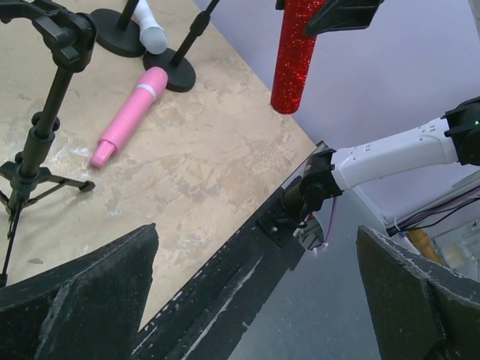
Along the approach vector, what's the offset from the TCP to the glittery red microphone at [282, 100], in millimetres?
approximately 264 millimetres
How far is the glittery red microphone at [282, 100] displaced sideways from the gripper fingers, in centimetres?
right 1.8 centimetres
